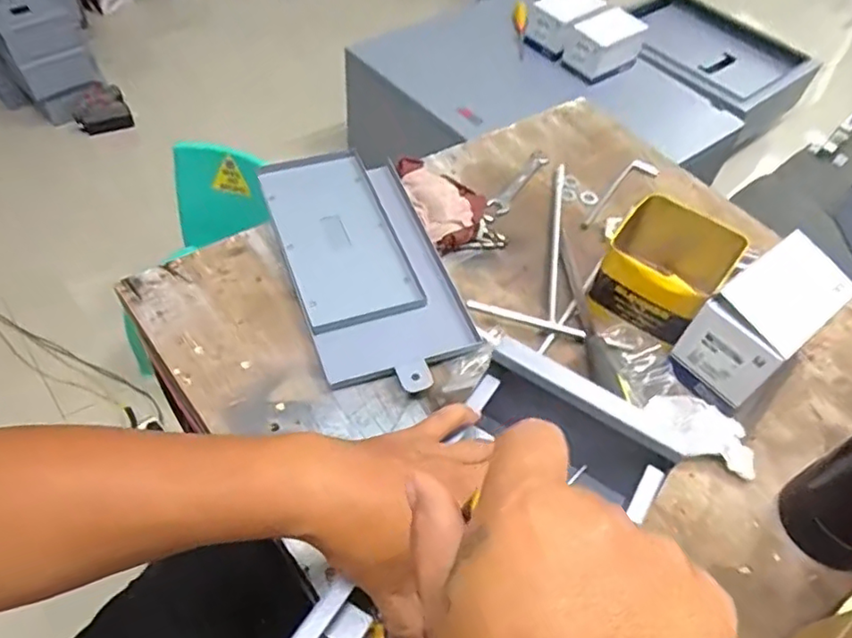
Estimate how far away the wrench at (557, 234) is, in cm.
69.6
